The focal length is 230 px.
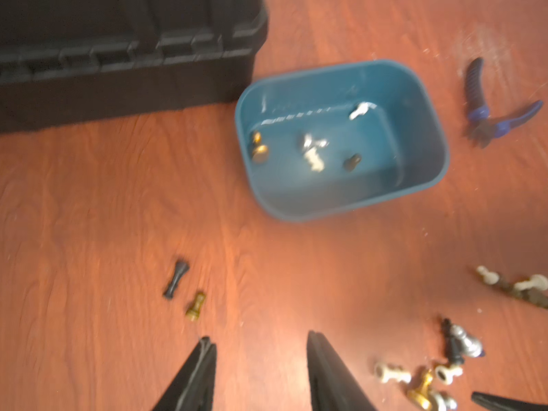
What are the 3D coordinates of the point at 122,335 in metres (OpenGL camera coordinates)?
(-0.174, -0.139, -0.255)

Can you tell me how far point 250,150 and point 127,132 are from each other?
169 millimetres

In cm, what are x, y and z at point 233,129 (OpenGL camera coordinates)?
(-5.8, 10.1, -32.5)

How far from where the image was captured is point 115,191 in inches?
11.29

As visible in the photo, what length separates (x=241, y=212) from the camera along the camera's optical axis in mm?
303

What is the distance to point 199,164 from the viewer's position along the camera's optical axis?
0.308 metres

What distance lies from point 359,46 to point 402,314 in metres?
0.388

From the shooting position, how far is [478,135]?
373 millimetres

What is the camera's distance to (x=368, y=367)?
11.30 inches

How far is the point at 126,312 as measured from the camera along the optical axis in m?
0.260

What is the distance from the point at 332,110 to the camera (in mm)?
350

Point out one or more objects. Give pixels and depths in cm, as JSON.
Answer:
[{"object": "storage box", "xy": [296, 204], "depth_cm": 31.1}, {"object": "gold pawn", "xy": [196, 306], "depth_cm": 26.4}, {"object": "black toolbox", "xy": [83, 89], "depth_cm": 24.4}]

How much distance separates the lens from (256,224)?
0.302m

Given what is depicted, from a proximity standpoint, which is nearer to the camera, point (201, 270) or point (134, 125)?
point (201, 270)

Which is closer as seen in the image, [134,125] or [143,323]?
[143,323]

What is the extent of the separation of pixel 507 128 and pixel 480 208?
124 mm

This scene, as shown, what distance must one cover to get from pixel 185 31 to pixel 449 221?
39.7 centimetres

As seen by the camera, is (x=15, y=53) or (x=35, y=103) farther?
(x=35, y=103)
